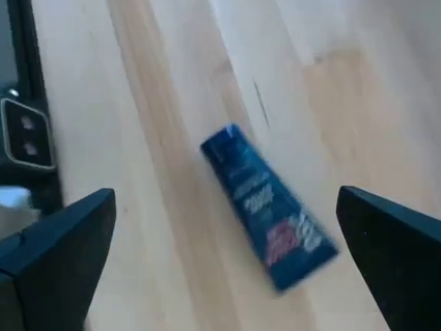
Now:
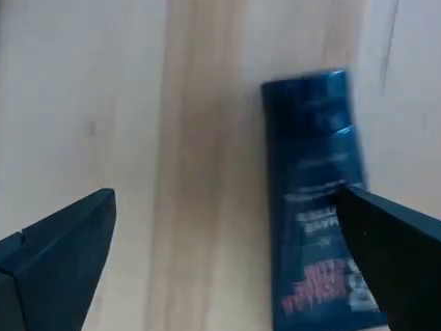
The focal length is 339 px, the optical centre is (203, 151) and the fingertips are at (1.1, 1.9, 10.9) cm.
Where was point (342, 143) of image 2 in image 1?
[249, 158]
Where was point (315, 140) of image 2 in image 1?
[233, 161]
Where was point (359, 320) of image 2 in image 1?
[316, 255]
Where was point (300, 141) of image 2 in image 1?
[226, 165]
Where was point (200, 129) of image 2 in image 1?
[183, 185]
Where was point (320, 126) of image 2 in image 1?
[230, 151]
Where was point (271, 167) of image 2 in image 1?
[223, 186]
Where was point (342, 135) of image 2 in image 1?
[247, 154]
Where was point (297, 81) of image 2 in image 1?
[215, 138]
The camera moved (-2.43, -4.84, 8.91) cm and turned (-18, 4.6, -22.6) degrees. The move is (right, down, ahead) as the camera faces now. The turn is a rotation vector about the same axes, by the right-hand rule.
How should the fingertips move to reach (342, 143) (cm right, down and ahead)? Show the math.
In image 1: (249, 158)
Lens distortion: small
Corrected for the turn = (249, 158) rotated by (18, -4.6, 22.6) degrees = (238, 64)
Parallax in x = 238 - 342 = -104 px
Pixels from centre = 238 - 203 = 35 px
Depth = (focal length * move right - pixels from centre * move ahead) / parallax = (339 * (-2.43) - 35 * 8.91) / (-104) = (-823.77 - 311.85) / (-104) = -1135.62 / (-104) = 10.9 cm
Right of the camera = (x - centre x) * depth / focal length = (342 - 203) * 10.9 / 339 = 4.5 cm
Down from the camera = (y - centre y) * depth / focal length = (143 - 151) * 10.9 / 339 = -0.3 cm
From the fingertips = (right, down, depth) - fingertips = (4.5, -0.3, 10.9) - (1.1, 1.9, 10.9) = (3.4, -2.2, 0.0) cm
Between the fingers? no
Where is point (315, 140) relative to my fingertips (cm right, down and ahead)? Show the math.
In image 1: (233, 161)
Lens distortion: small
Corrected for the turn = (233, 161) rotated by (18, -4.6, 22.6) degrees = (222, 61)
Parallax in x = 222 - 315 = -93 px
Pixels from centre = 222 - 203 = 19 px
Depth = (focal length * move right - pixels from centre * move ahead) / parallax = (339 * (-2.43) - 19 * 8.91) / (-93) = (-823.77 - 169.29) / (-93) = -993.06 / (-93) = 10.7 cm
Right of the camera = (x - centre x) * depth / focal length = (315 - 203) * 10.7 / 339 = 3.5 cm
Down from the camera = (y - centre y) * depth / focal length = (140 - 151) * 10.7 / 339 = -0.3 cm
From the fingertips = (right, down, depth) - fingertips = (3.5, -0.3, 10.7) - (1.1, 1.9, 10.9) = (2.4, -2.2, -0.2) cm
Between the fingers? no
